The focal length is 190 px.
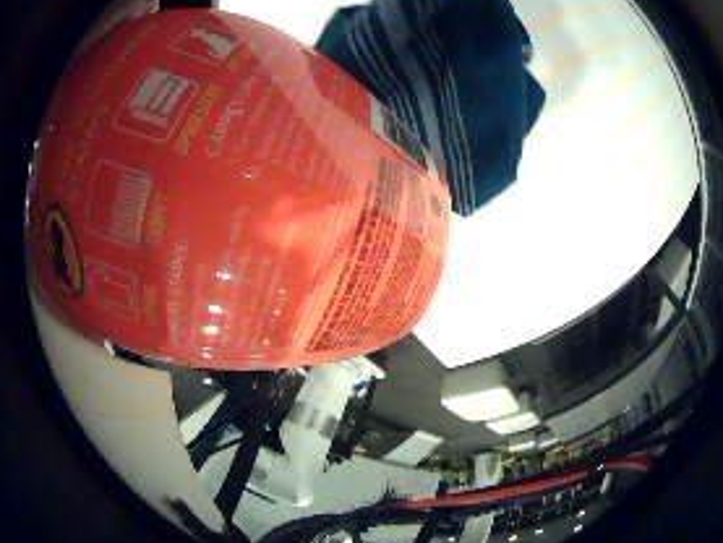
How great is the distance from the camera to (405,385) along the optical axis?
170.0 centimetres

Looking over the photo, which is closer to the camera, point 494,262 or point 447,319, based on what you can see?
point 494,262

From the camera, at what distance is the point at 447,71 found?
0.084 m

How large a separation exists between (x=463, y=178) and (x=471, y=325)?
281mm

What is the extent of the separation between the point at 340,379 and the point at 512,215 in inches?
16.36

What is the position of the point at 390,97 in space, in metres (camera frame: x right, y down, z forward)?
(0.021, -0.143, 0.122)

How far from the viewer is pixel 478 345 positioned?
35.7 centimetres

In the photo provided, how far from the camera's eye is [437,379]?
152.3 cm

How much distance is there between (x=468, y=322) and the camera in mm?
330

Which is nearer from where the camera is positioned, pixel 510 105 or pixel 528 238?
pixel 510 105

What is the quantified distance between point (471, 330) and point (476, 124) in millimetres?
346

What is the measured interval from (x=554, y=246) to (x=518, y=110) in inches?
8.73

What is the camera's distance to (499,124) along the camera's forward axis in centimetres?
10.2

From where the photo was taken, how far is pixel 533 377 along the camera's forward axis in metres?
1.257

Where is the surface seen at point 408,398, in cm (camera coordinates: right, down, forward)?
(44.5, 133.4, 185.7)

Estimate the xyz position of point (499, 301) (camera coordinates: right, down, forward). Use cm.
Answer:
(23.0, 6.0, 28.6)

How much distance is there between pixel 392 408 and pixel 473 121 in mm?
2738

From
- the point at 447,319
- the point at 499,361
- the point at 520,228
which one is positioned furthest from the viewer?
the point at 499,361

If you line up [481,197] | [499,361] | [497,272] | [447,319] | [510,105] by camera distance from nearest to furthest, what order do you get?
[510,105], [481,197], [497,272], [447,319], [499,361]

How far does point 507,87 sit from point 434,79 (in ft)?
0.191

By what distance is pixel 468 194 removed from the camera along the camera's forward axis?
0.163 m

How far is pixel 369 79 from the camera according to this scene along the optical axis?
101 millimetres
